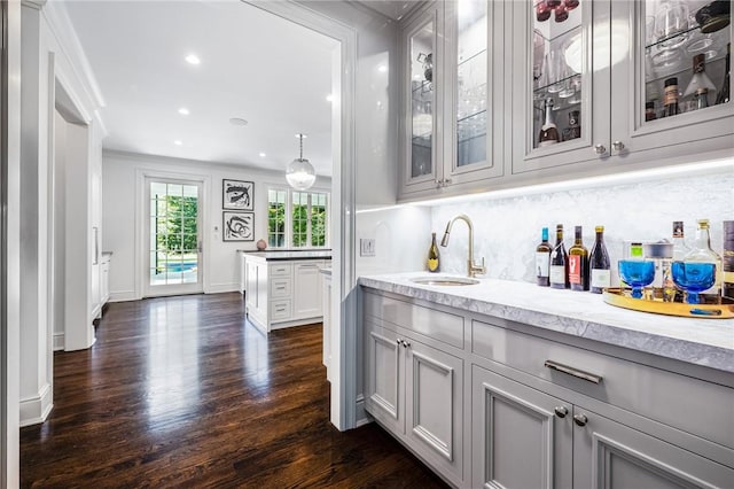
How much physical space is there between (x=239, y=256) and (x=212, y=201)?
4.13 feet

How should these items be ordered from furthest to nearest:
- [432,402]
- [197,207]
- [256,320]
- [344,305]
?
1. [197,207]
2. [256,320]
3. [344,305]
4. [432,402]

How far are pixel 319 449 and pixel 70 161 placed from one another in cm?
366

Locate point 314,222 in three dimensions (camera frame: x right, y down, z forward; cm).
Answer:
(-131, -56, 808)

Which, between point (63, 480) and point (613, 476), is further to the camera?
point (63, 480)

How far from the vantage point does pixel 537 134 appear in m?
1.36

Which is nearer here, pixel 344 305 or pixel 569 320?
pixel 569 320

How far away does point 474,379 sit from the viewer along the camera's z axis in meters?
1.25

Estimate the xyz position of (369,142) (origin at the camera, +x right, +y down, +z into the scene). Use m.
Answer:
(0.02, -0.61, 1.94)

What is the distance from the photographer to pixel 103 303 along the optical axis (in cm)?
519

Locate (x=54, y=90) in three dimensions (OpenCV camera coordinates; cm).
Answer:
(-232, -114, 239)

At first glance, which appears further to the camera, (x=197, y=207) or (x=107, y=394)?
(x=197, y=207)

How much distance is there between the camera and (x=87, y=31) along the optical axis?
2.49 meters

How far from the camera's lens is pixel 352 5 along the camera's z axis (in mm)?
1854

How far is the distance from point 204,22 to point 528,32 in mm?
2247

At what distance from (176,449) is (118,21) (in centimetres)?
292

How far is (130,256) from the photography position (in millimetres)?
5957

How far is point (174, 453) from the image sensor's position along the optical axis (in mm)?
1696

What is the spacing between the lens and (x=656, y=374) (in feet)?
2.59

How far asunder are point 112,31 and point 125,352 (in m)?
2.82

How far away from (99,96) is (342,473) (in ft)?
14.6

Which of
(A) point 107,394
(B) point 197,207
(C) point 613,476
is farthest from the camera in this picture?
(B) point 197,207

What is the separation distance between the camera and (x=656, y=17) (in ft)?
3.45
